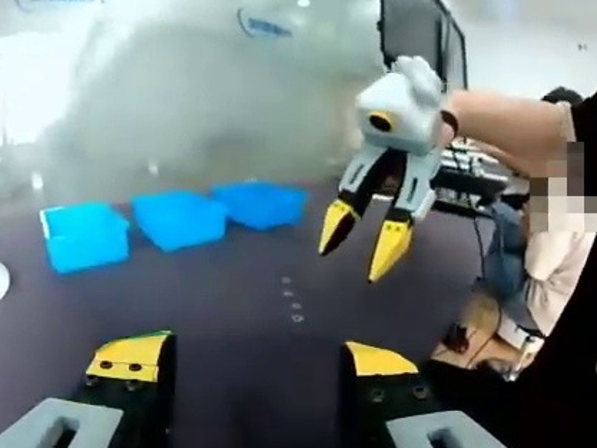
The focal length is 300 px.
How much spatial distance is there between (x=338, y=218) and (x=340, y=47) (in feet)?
3.718

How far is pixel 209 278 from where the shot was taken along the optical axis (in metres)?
0.349

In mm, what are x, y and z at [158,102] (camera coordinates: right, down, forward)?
(-346, -307, 660)

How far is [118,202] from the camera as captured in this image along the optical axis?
65.0cm

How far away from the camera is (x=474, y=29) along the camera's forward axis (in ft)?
8.287

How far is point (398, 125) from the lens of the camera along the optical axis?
245mm

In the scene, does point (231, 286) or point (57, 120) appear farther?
point (57, 120)

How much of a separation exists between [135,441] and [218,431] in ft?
0.443

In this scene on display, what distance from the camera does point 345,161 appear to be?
1.359 m

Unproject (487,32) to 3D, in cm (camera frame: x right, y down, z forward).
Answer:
(226.4, -209.2, 244.2)

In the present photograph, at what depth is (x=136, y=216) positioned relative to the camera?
1.566 feet

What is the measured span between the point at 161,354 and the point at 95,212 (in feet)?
1.495

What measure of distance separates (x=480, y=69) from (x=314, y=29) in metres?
2.892

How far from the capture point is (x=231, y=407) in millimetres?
176

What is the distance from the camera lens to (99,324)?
9.07 inches

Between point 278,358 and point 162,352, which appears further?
point 278,358

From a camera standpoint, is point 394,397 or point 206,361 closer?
point 394,397
